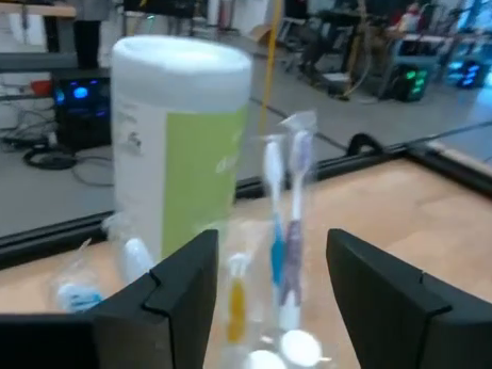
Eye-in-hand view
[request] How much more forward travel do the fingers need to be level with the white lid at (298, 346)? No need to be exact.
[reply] 5 centimeters
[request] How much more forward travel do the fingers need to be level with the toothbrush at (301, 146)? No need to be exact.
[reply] 14 centimeters
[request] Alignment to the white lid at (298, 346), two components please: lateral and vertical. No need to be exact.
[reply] 2 centimeters right; 10 centimeters down
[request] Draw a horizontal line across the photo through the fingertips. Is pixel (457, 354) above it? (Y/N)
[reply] N
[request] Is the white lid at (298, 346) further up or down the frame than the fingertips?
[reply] down
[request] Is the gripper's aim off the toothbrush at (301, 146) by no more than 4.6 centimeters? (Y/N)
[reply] Y
